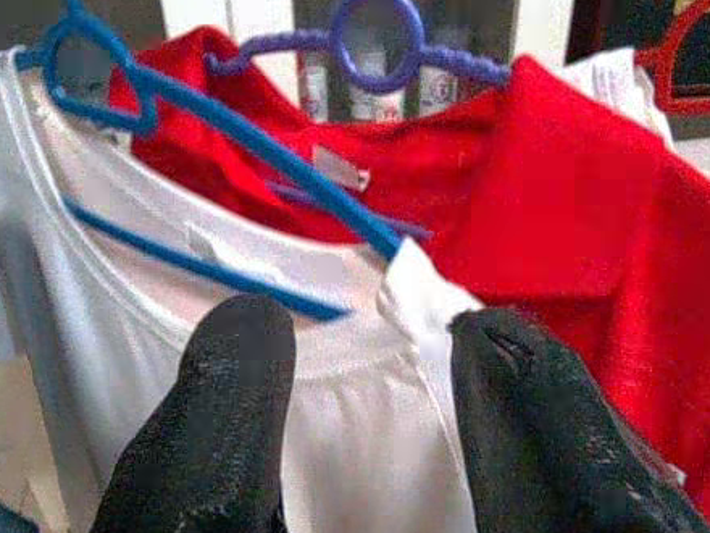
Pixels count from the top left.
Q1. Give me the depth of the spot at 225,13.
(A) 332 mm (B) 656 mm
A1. B

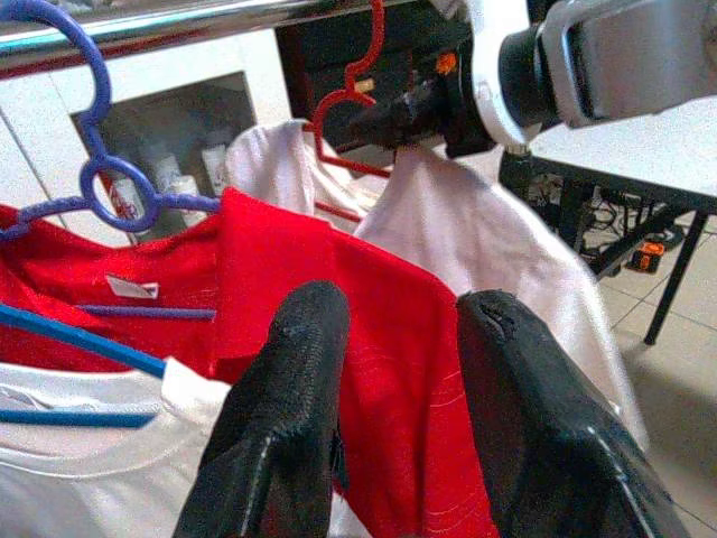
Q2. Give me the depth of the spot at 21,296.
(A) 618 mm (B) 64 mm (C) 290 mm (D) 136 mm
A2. C

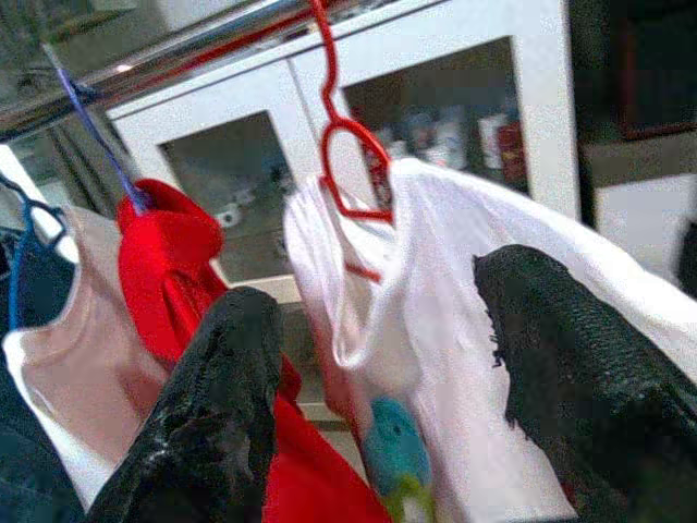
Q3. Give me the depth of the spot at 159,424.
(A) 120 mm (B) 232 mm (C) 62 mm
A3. C

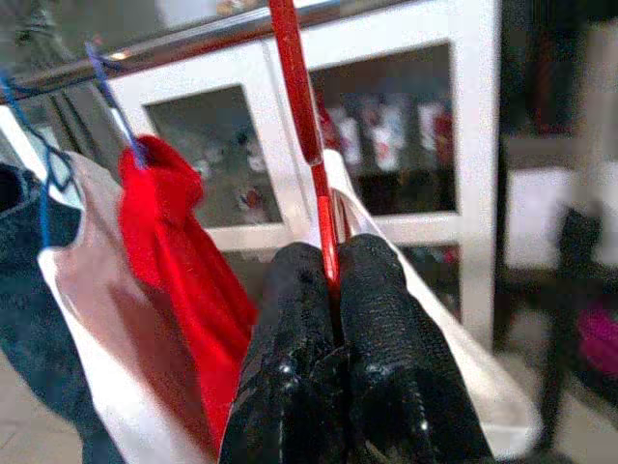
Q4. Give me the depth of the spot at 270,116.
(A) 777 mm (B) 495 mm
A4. A

